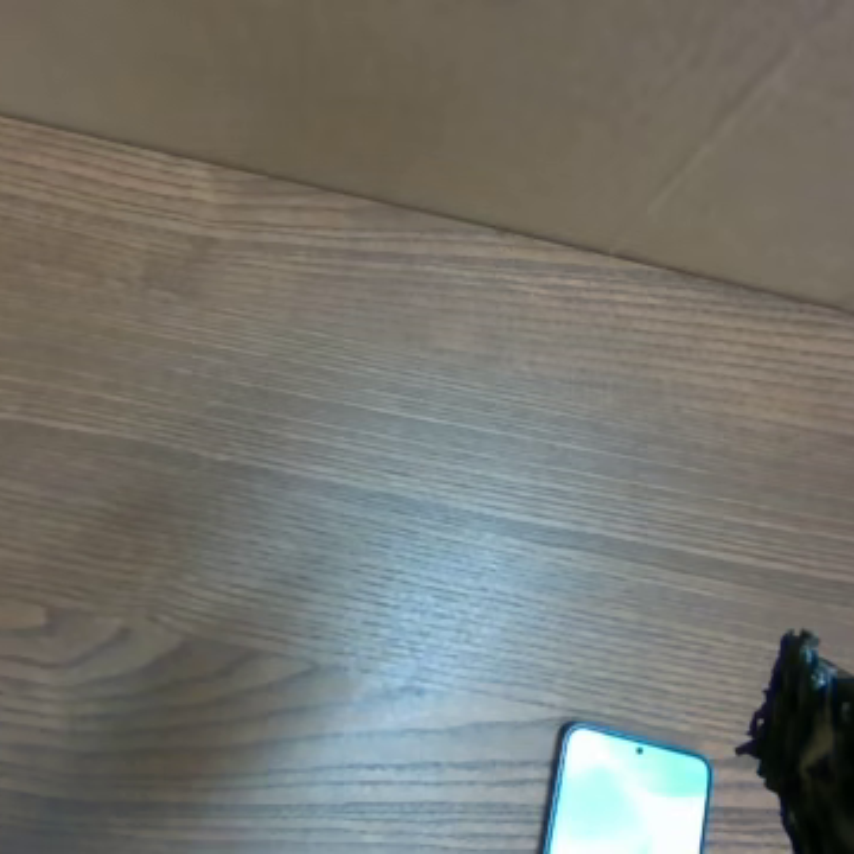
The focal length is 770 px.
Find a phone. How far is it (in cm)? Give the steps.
Pixel: (625, 795)
Edges: (552, 786), (710, 804)
Apparent size = √((710 − 552)² + (804 − 786)²) = 159 px
True size ≈ 7.9 cm
Distance from the camera = focal length × true size / apparent size = 770 × 7.9 / 159 = 38.3 cm
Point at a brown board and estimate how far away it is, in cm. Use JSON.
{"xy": [537, 96], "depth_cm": 34.4}
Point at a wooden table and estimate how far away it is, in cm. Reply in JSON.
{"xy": [295, 428], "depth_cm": 40.6}
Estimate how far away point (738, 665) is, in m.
0.399
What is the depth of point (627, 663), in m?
0.393
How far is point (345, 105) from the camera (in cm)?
37.5
